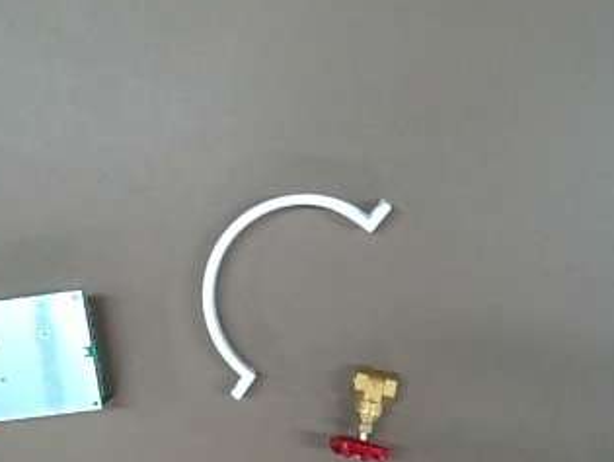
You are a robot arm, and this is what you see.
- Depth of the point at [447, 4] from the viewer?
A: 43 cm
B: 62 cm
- B
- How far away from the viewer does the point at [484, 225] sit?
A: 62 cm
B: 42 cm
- A
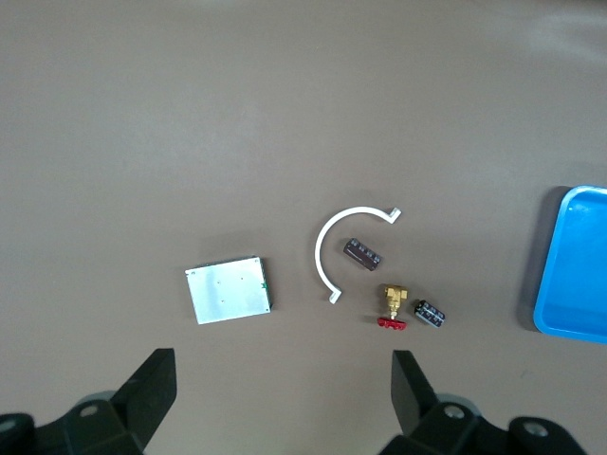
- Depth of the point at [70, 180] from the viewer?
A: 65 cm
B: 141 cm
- A
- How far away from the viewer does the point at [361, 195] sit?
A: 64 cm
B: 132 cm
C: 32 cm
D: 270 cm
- A
